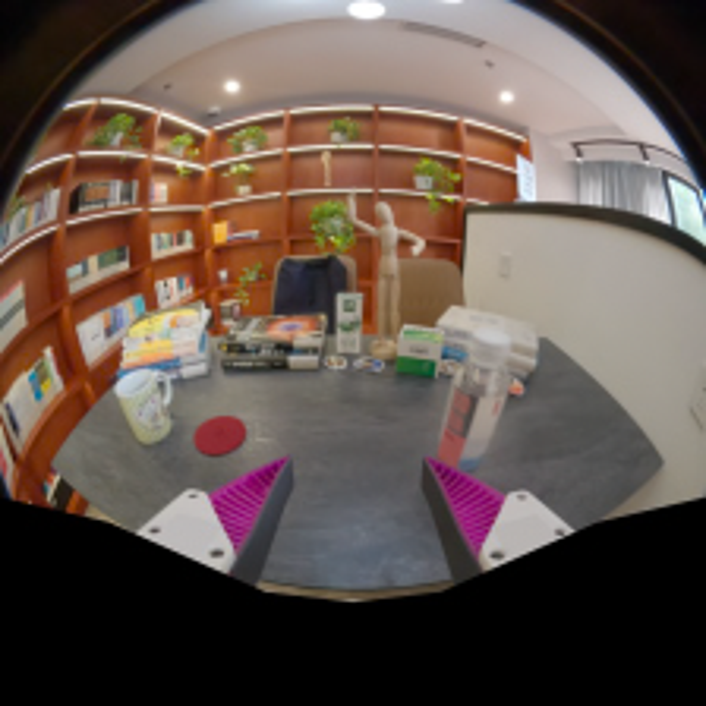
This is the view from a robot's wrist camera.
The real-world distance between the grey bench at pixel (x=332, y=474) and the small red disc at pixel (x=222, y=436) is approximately 18 cm.
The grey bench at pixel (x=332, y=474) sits 32 cm from the camera.
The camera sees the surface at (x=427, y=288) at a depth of 117 cm.
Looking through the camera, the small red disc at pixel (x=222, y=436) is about 36 cm away.
